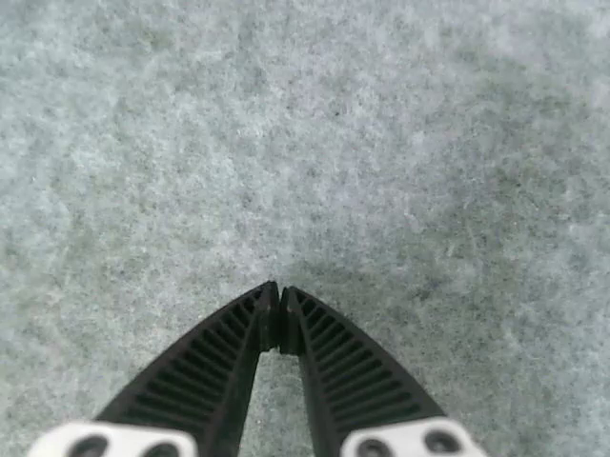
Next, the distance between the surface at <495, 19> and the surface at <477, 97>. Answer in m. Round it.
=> 0.03 m.
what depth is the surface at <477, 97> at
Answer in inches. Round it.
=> 6 in.
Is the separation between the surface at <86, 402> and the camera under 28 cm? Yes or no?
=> Yes.
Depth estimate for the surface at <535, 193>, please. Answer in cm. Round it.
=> 15 cm.
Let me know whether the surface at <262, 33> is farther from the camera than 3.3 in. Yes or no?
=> Yes.
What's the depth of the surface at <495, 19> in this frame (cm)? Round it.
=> 15 cm.
